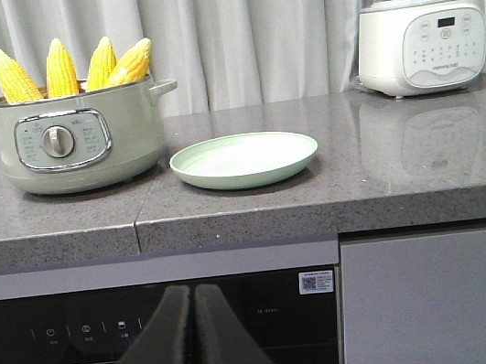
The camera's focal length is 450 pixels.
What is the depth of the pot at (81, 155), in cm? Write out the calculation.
True size ≈ 12.4 cm
Edges: (73, 95), (87, 189)
Size in the image = √((87 − 73)² + (189 − 95)²) = 95 px
Depth = focal length × true size ÷ size in the image = 450 × 12.4 ÷ 95 = 58.7 cm
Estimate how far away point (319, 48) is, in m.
1.039
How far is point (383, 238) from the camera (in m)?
0.519
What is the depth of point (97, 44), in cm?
107.3
